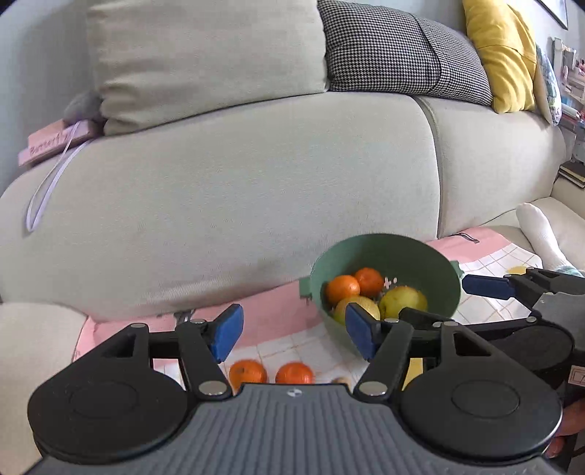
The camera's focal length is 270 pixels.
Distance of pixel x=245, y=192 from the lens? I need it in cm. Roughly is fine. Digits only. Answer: 41
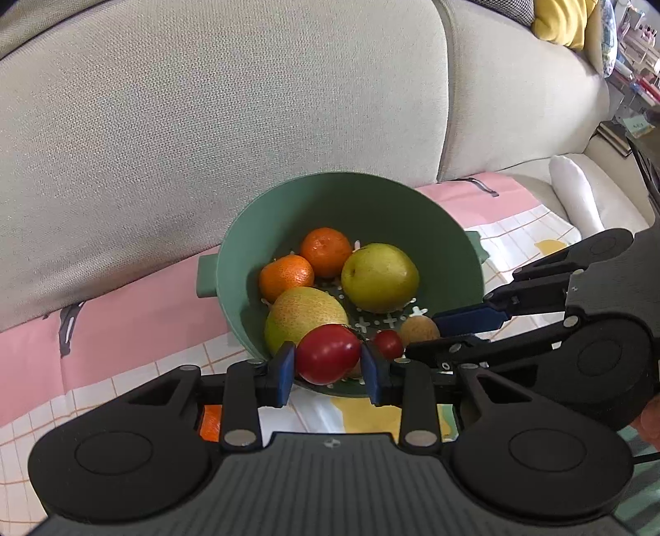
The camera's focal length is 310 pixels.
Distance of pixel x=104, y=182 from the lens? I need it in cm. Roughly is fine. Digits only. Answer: 22
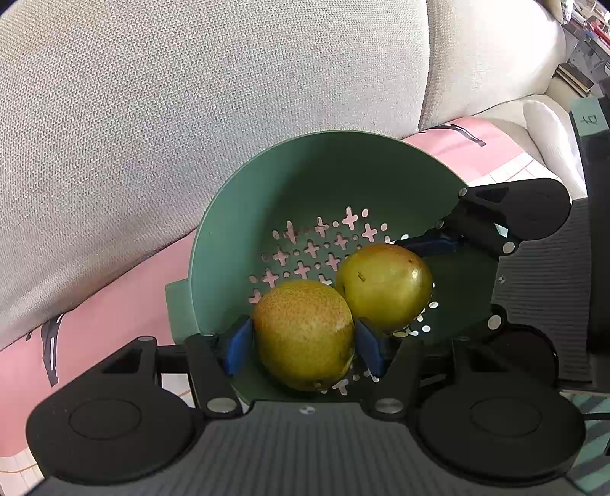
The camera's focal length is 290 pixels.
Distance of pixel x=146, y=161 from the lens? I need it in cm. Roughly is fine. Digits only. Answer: 19
